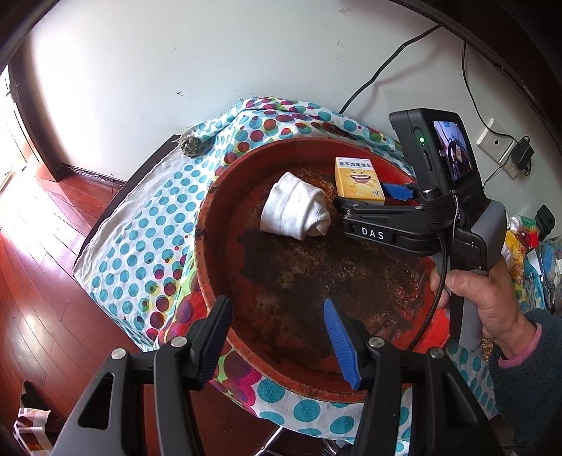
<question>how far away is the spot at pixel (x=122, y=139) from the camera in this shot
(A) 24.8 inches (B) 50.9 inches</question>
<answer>A</answer>
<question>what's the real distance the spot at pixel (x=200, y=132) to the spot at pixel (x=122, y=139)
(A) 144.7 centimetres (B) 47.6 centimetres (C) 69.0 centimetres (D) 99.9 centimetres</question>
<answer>B</answer>
